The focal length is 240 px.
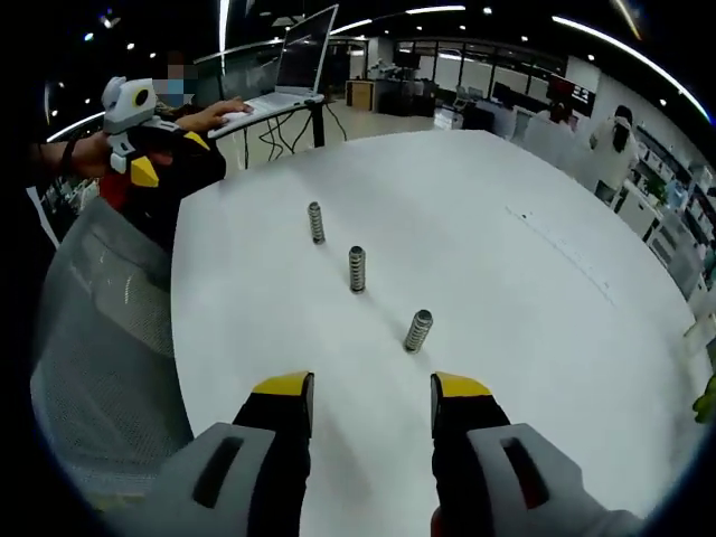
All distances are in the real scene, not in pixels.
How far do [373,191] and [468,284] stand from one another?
235 mm

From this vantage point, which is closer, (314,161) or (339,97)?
(314,161)

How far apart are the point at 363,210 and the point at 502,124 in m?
4.510

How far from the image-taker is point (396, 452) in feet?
0.493

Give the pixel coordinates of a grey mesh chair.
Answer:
[100, 323]

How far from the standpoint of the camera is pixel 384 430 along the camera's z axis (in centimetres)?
16.4

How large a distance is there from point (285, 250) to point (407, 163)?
352mm

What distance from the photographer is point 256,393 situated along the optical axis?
0.267 ft

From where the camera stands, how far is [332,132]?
3.029 metres

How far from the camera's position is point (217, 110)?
1.091ft

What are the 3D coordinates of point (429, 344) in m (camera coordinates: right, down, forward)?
(0.060, 0.068, 0.217)

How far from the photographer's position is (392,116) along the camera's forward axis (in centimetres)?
389.0

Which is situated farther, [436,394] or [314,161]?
[314,161]

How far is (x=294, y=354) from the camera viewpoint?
0.208 m

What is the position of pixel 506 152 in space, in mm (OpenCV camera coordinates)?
(494, -429, 658)

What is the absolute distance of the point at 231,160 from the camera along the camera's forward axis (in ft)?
8.144

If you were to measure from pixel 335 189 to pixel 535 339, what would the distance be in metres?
0.388

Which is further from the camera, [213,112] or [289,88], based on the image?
[289,88]
